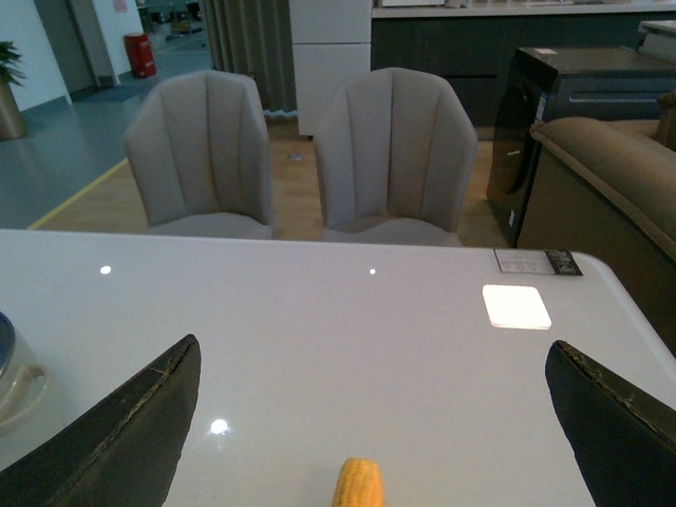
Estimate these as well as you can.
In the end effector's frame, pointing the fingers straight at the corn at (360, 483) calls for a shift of 1.1 centimeters to the right and 27.5 centimeters down.
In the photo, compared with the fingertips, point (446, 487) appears lower.
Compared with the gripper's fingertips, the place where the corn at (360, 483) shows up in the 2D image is lower.
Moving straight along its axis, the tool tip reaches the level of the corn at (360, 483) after 13.7 centimeters.
